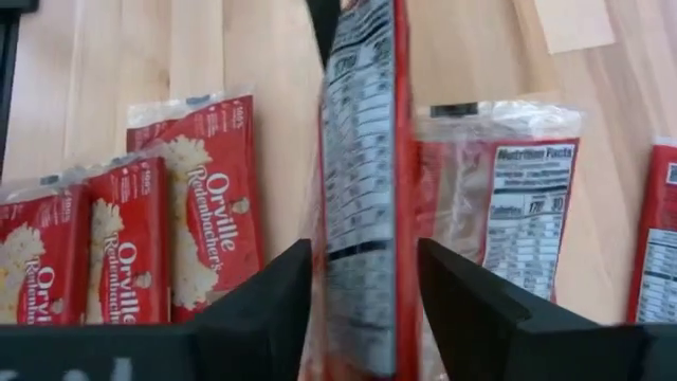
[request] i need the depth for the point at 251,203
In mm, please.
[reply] 221 mm from the camera.
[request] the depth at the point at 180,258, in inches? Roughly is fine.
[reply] Estimated at 9 in.
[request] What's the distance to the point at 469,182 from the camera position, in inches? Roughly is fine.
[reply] Looks like 7 in.
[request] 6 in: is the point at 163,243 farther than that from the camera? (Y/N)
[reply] Y
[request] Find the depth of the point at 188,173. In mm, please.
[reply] Approximately 238 mm.
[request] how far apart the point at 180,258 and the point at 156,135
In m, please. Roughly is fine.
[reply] About 0.10 m.
